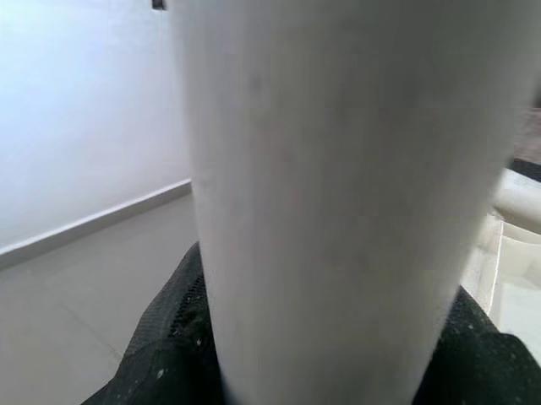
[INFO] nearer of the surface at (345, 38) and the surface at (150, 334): the surface at (345, 38)
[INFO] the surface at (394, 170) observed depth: 4.6 centimetres
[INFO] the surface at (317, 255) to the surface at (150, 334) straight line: 3.4 centimetres
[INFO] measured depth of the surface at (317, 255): 5.3 centimetres
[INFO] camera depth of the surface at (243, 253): 5.7 centimetres
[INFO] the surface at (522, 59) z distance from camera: 4.1 centimetres
